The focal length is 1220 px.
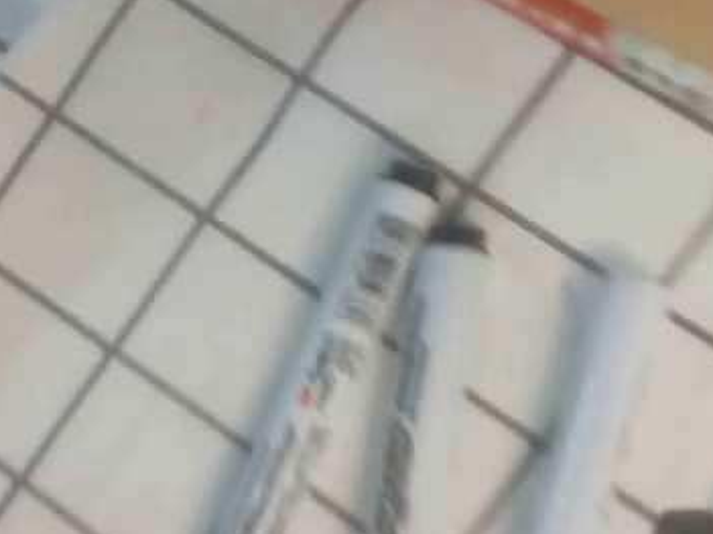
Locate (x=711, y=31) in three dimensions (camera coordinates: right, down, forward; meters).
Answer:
(0.075, -0.049, 0.273)

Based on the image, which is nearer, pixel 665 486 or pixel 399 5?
pixel 665 486

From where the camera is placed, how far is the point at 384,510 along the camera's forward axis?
0.28 metres

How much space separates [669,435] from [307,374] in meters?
0.08

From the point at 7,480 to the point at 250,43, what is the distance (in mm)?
123

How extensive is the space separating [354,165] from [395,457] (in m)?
0.07

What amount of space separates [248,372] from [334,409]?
2.7cm

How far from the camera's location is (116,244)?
0.30 meters

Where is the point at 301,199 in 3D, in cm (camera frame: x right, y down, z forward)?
(-1.3, -1.6, 29.7)

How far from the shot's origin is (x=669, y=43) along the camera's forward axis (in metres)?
0.27

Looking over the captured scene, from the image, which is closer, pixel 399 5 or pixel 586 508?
pixel 586 508

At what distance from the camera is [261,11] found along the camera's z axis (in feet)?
1.00

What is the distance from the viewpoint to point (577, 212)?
28.8 centimetres

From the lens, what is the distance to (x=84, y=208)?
0.994 feet

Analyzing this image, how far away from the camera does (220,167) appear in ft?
0.98

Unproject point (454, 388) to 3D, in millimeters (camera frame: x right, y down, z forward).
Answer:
(23, 28, 285)

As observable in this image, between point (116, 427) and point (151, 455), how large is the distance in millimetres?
11

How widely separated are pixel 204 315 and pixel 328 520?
0.06 metres

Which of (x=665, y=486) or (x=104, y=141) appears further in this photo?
(x=104, y=141)

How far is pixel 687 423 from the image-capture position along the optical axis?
0.915 feet

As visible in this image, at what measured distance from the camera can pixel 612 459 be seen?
0.28 metres
